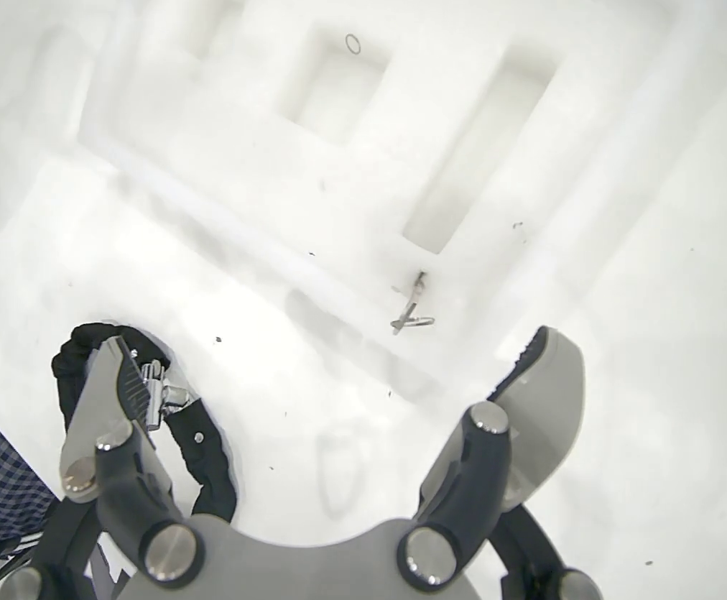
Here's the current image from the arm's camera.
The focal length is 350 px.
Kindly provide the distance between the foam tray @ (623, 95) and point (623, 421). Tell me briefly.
The segment joining the foam tray @ (623, 95) and point (623, 421) has a length of 0.159 metres.

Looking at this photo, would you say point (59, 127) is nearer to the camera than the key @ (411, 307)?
No.

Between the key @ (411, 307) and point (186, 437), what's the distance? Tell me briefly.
Straight-line distance, the key @ (411, 307) to point (186, 437): 0.197 metres.

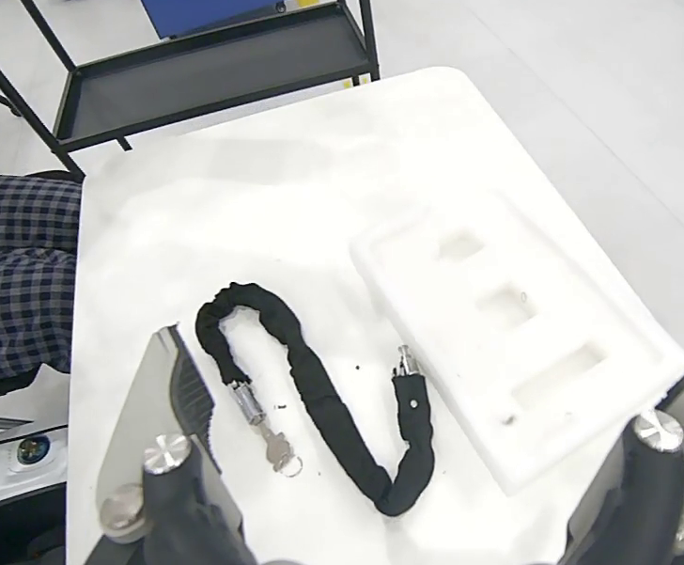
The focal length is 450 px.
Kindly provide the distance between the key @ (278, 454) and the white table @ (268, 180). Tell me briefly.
The segment joining the key @ (278, 454) and the white table @ (268, 180) has a length of 0.375 metres.

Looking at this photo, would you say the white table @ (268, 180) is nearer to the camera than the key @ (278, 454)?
No.

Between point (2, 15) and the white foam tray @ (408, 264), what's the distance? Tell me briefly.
Straight-line distance, point (2, 15) to the white foam tray @ (408, 264): 3.338 metres.

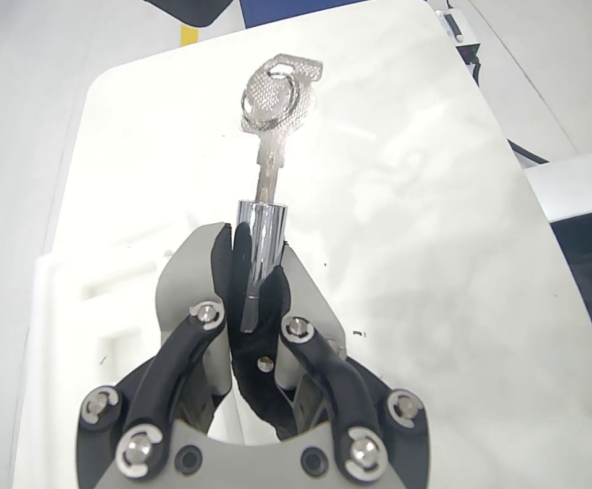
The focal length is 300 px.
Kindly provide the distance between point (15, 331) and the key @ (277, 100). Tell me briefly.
The segment joining point (15, 331) and the key @ (277, 100) has a length of 1.426 metres.

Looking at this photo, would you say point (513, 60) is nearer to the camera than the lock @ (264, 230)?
No.

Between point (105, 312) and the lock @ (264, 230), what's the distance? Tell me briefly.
Straight-line distance, point (105, 312) to the lock @ (264, 230): 0.286 metres.

